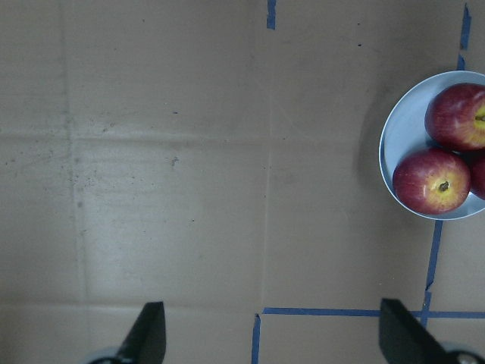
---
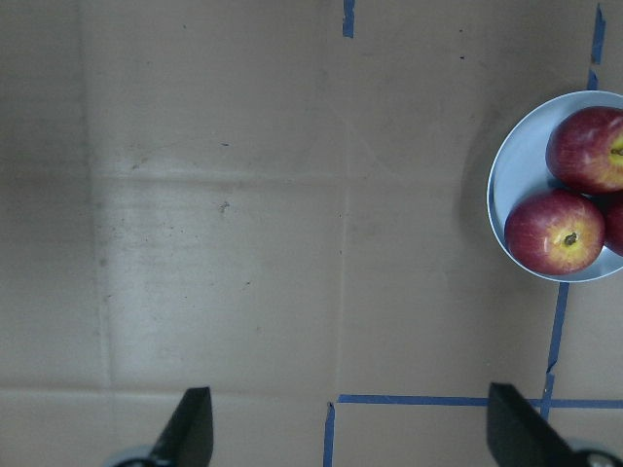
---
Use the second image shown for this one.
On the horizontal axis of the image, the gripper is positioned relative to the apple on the left.
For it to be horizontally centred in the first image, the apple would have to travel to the left.
